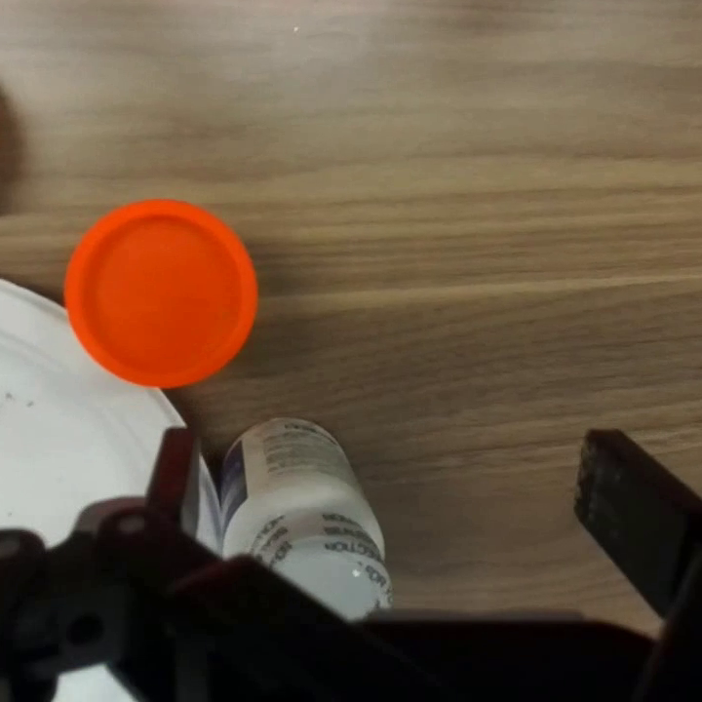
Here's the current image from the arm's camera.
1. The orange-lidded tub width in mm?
50
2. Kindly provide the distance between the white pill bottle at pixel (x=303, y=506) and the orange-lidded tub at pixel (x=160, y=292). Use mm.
69
